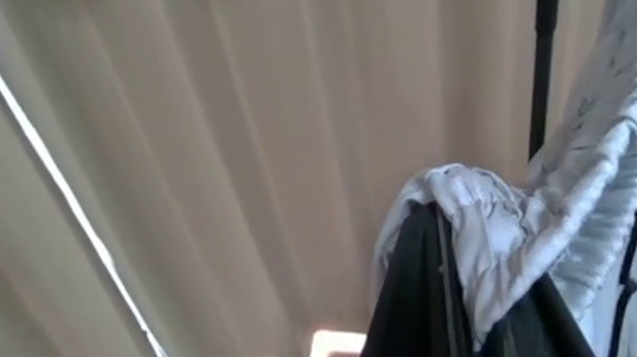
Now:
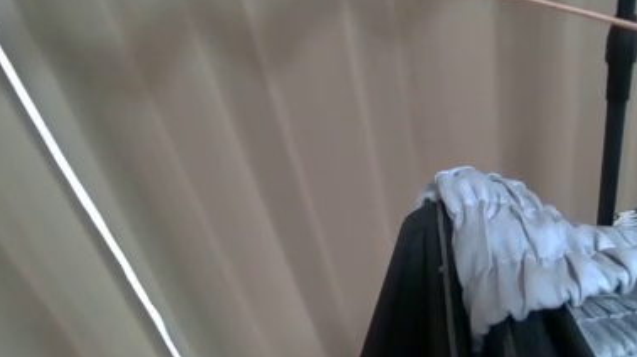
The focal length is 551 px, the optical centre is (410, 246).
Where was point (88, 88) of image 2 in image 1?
[21, 2]
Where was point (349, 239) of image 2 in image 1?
[299, 178]
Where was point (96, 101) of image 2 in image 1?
[31, 17]
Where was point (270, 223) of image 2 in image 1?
[218, 157]
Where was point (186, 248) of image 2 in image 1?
[131, 181]
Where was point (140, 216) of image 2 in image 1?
[82, 145]
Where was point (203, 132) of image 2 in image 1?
[145, 57]
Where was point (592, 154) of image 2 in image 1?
[534, 99]
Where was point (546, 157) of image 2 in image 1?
[490, 101]
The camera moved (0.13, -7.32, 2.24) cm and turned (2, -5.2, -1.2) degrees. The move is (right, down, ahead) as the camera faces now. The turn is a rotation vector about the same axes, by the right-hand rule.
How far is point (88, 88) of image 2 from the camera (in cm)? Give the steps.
Match in image 1: (21, 2)
Lens distortion: small
Corrected for the turn = (21, 2) rotated by (-2, 5.2, 1.2) degrees = (101, 30)
Parallax in y = 30 - 88 = -58 px
Pixels from centre = 30 - 246 = -216 px
Depth = (focal length × move down - pixels from centre × move ahead) / parallax = (551 × (-7.32) - (-216) × 2.24) / (-58) = (-4033.32 - (-483.84)) / (-58) = -3549.48 / (-58) = 61.2 cm
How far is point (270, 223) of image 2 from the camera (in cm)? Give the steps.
Match in image 1: (218, 157)
Lens distortion: small
Corrected for the turn = (218, 157) rotated by (-2, 5.2, 1.2) degrees = (275, 175)
Parallax in y = 175 - 223 = -48 px
Pixels from centre = 175 - 246 = -71 px
Depth = (focal length × move down - pixels from centre × move ahead) / parallax = (551 × (-7.32) - (-71) × 2.24) / (-48) = (-4033.32 - (-159.04)) / (-48) = -3874.28 / (-48) = 80.7 cm
